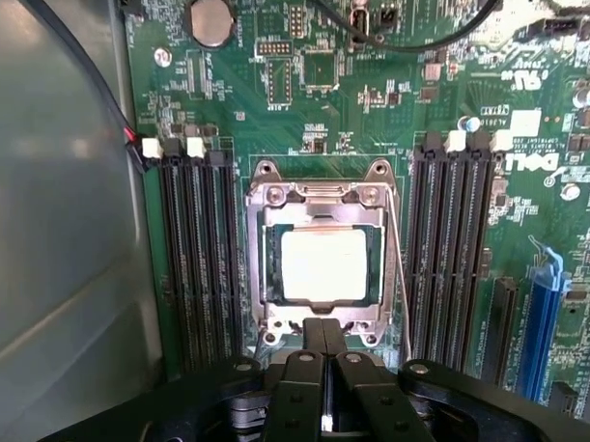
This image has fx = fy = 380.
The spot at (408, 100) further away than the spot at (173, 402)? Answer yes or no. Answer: yes
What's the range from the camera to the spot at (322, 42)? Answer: 172 mm
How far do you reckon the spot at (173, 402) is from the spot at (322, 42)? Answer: 155 mm
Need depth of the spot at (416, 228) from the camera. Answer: 190 mm
